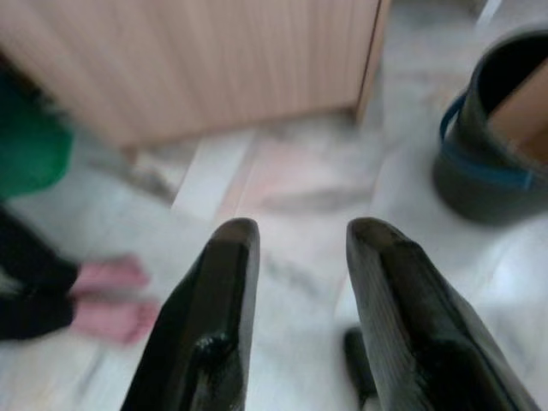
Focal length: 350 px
Of the spot at pixel [47, 108] and the spot at pixel [256, 265], the one in front from the camera's view is the spot at pixel [256, 265].
Given the spot at pixel [16, 131] and the spot at pixel [438, 33], the farther one from the lens is the spot at pixel [438, 33].
A string stretched from the spot at pixel [16, 131] to the spot at pixel [471, 294] would measure 103.8 centimetres.
By my estimate, the spot at pixel [471, 294] is 68.7 centimetres from the camera.
Looking through the camera, the spot at pixel [19, 347] is about 73.6 centimetres away.
